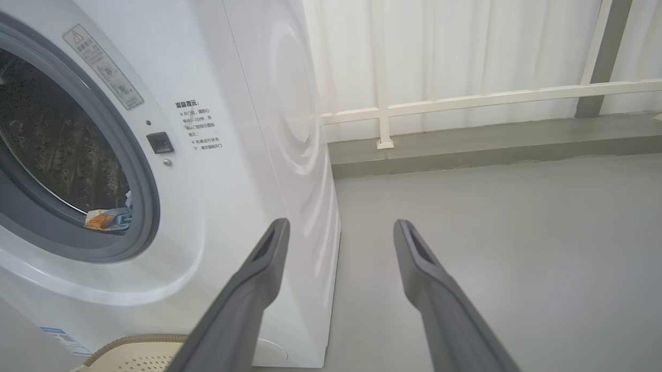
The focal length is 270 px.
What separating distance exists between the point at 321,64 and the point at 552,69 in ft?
2.771

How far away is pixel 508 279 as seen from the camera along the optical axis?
0.567 metres

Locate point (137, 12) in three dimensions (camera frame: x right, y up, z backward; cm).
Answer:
(-14.7, 13.2, -18.9)

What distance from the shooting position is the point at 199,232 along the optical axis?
0.315 m

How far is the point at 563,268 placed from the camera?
56.3 cm

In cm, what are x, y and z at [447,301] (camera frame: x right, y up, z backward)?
(3.0, -3.0, -6.8)

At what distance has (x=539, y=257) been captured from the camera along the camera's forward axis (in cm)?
60.0

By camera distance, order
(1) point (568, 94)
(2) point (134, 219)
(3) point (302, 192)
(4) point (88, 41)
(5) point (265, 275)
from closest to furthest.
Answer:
1. (5) point (265, 275)
2. (4) point (88, 41)
3. (2) point (134, 219)
4. (3) point (302, 192)
5. (1) point (568, 94)

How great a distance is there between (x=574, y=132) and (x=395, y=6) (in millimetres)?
804

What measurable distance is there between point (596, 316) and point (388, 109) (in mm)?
796

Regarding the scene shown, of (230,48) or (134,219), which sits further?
(134,219)

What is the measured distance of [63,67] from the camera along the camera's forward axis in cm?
23.0

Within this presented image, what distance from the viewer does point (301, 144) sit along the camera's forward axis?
0.424m

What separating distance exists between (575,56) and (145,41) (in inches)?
50.21

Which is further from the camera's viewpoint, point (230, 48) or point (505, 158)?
point (505, 158)

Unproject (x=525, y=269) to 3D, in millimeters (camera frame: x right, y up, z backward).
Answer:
(436, -189, -580)

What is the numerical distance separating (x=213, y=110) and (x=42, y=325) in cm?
64.0

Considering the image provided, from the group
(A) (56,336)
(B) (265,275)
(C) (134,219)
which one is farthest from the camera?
(A) (56,336)

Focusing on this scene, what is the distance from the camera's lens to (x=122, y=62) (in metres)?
0.224

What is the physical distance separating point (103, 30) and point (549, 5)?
1.184 meters

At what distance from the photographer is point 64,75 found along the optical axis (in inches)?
9.19

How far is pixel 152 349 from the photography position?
0.433 meters

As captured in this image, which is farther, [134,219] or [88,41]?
[134,219]
